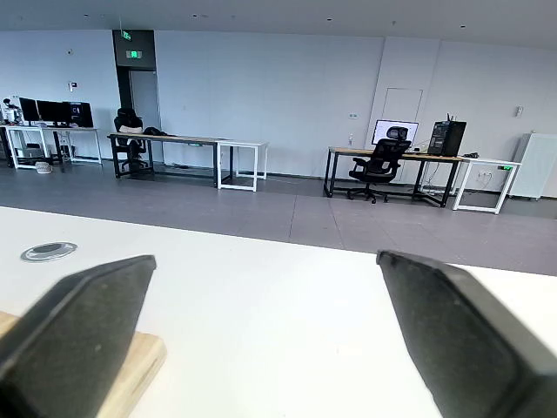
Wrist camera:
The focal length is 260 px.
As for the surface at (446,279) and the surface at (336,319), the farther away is the surface at (336,319).
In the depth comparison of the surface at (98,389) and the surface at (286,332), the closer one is the surface at (98,389).
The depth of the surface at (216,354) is eight inches.
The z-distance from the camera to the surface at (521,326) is two inches.
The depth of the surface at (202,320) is ten inches.
